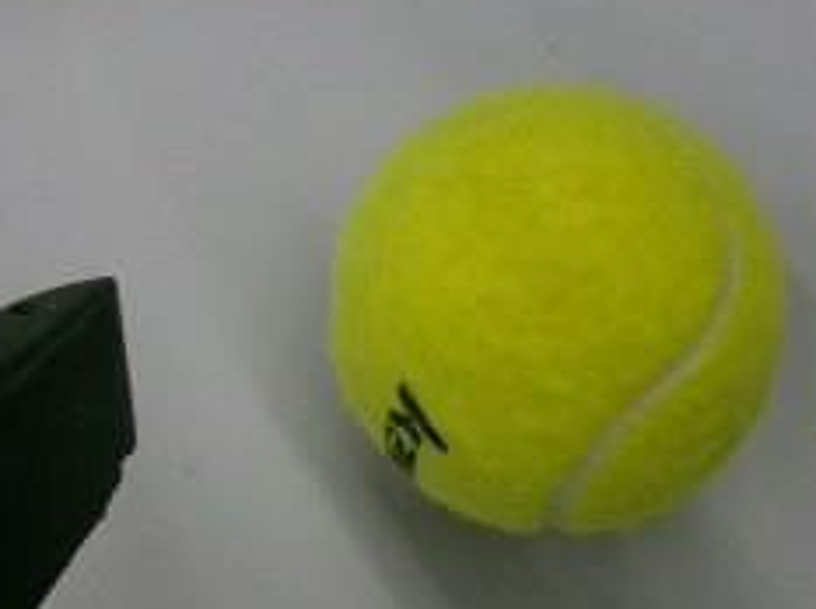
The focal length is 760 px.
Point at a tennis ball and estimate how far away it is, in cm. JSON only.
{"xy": [558, 309], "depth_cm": 8.3}
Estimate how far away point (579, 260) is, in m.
0.083
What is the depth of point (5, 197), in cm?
16.3
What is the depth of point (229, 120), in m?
0.166
